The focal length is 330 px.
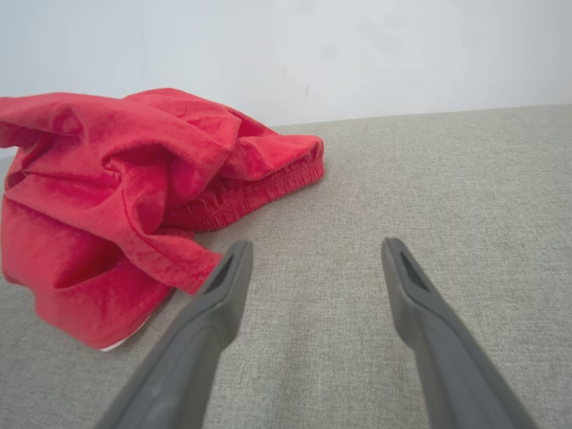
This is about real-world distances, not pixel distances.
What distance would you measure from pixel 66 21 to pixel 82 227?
2.107ft

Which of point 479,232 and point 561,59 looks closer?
point 479,232

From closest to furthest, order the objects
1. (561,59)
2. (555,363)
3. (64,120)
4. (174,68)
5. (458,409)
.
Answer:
(458,409) < (555,363) < (64,120) < (561,59) < (174,68)

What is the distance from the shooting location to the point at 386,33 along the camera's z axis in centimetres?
52.2

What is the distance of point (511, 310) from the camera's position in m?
0.150

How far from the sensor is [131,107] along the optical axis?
0.193 metres

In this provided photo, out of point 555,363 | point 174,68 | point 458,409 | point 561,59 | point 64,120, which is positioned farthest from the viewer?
point 174,68

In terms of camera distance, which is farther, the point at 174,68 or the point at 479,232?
the point at 174,68

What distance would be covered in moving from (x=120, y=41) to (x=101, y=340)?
0.622 meters

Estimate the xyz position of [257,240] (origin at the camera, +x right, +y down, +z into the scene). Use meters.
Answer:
(-0.019, 0.019, 0.233)

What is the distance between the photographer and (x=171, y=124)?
0.192 meters

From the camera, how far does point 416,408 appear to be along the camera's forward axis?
0.129m

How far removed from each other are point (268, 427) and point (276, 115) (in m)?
0.569

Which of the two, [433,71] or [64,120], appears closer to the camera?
[64,120]

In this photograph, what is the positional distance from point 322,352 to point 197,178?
118mm

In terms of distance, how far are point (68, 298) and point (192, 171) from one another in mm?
91

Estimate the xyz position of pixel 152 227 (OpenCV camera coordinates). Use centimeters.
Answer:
(-7.0, 0.7, 18.3)

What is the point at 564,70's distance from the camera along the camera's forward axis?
0.475 m

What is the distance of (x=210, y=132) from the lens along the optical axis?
0.211 metres

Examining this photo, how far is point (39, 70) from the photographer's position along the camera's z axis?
2.300 ft

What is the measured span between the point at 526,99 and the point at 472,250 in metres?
0.488

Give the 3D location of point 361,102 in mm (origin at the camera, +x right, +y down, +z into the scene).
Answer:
(136, -200, 583)

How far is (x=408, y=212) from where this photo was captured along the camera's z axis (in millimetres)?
223
